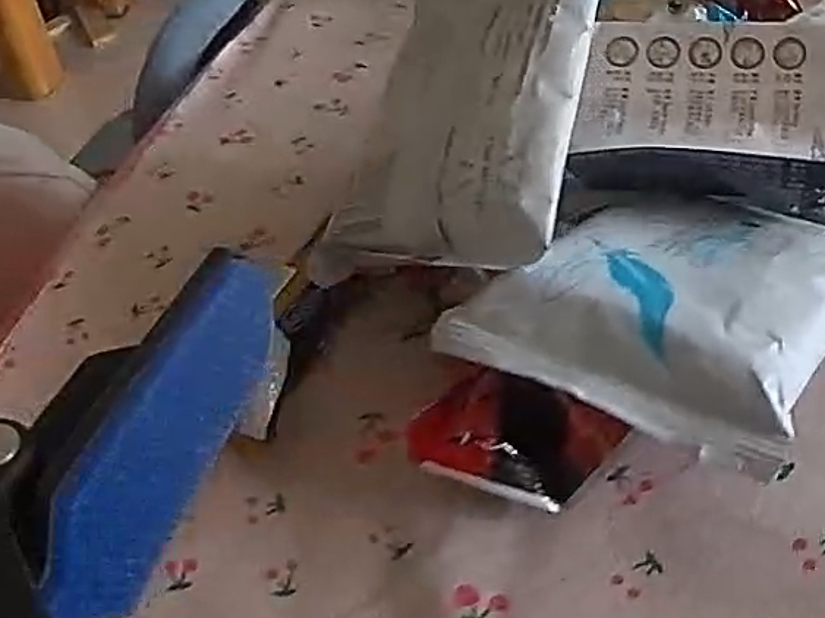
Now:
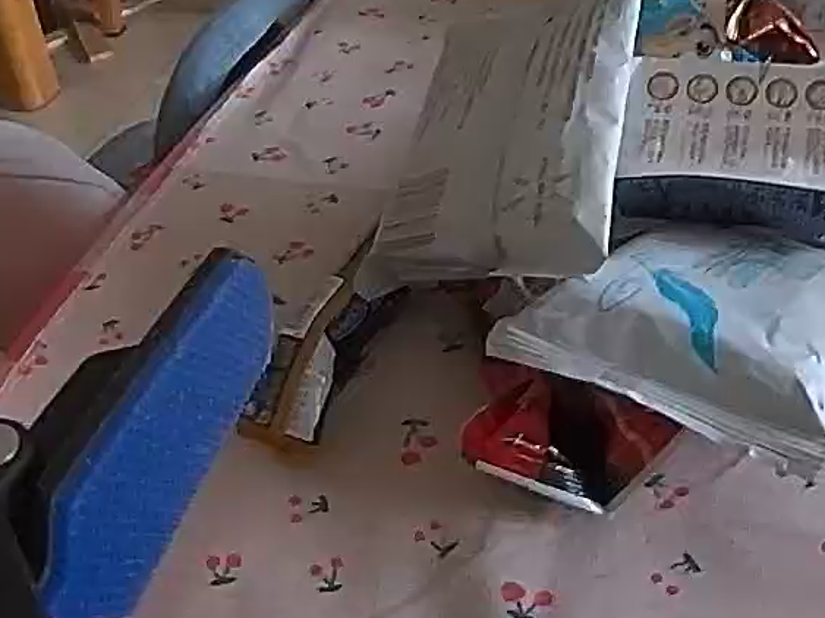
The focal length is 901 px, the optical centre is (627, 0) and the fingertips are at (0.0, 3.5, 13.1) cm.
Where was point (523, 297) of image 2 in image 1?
[475, 283]
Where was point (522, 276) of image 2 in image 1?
[463, 265]
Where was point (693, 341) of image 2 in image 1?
[643, 332]
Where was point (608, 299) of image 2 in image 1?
[555, 286]
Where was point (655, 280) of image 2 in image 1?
[609, 262]
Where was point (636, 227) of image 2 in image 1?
[597, 202]
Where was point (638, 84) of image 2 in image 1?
[596, 51]
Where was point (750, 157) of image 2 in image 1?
[715, 124]
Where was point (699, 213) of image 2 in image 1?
[665, 184]
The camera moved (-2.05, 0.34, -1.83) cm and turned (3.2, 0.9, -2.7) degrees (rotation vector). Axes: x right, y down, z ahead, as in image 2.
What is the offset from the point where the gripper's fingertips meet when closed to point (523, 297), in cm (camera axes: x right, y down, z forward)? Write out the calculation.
In image 1: (475, 283)
Lens distortion: small
Without the rotation = (475, 283) rotated by (-3.2, -0.9, 2.7) degrees = (443, 332)
Shift in x = 443 − 523 = -80 px
Pixels from centre = 443 − 627 = -184 px
Depth = (focal length × move right − pixels from centre × move ahead) ÷ shift = (901 × (-2.05) − (-184) × (-1.83)) ÷ (-80) = (-1847.05 − 336.72) ÷ (-80) = -2183.77 ÷ (-80) = 27.3 cm
Right of the camera ≈ -3.3 cm
Down from the camera ≈ 9.5 cm
From the fingertips = (right, down, depth) − fingertips = (-3.3, 9.5, 27.3) − (0.0, 3.5, 13.1) = (-3.3, 6.0, 14.2) cm
Is that point where the fingertips would close? no
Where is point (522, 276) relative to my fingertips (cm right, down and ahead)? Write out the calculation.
In image 1: (463, 265)
Lens distortion: small
Without the rotation = (463, 265) rotated by (-3.2, -0.9, 2.7) degrees = (431, 313)
Shift in x = 431 − 522 = -91 px
Pixels from centre = 431 − 627 = -196 px
Depth = (focal length × move right − pixels from centre × move ahead) ÷ shift = (901 × (-2.05) − (-196) × (-1.83)) ÷ (-91) = (-1847.05 − 358.68) ÷ (-91) = -2205.73 ÷ (-91) = 24.2 cm
Right of the camera ≈ -3.0 cm
Down from the camera ≈ 7.7 cm
From the fingertips = (right, down, depth) − fingertips = (-3.0, 7.7, 24.2) − (0.0, 3.5, 13.1) = (-3.0, 4.2, 11.1) cm
Is that point where the fingertips would close? no
